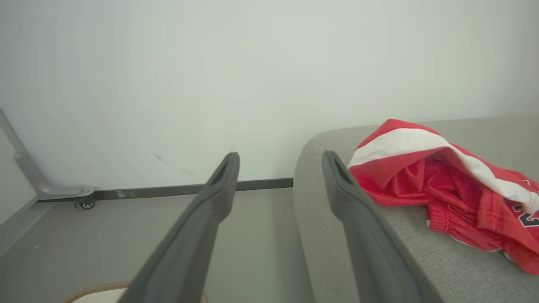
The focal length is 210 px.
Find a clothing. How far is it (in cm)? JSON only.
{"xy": [412, 169], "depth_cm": 23.4}
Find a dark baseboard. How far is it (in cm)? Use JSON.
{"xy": [274, 183], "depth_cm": 89.6}
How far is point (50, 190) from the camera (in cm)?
80.0
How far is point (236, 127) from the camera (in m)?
0.744
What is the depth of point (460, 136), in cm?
43.1
